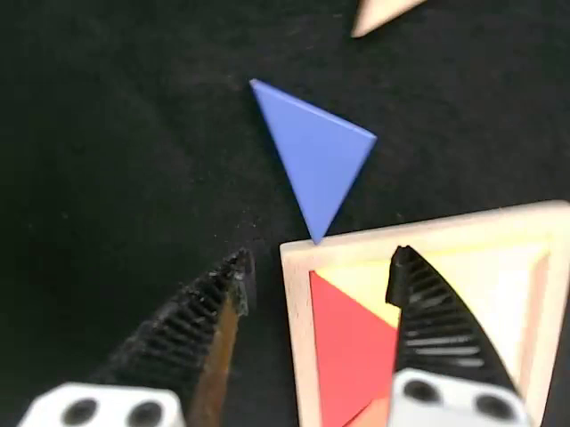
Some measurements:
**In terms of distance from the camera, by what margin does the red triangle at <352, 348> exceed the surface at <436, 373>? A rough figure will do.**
12 cm

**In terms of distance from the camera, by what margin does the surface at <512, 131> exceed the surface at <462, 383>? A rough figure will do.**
9 cm

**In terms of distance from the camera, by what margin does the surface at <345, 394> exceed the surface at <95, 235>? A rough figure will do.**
4 cm

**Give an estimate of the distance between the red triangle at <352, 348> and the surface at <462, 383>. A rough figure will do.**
12 cm

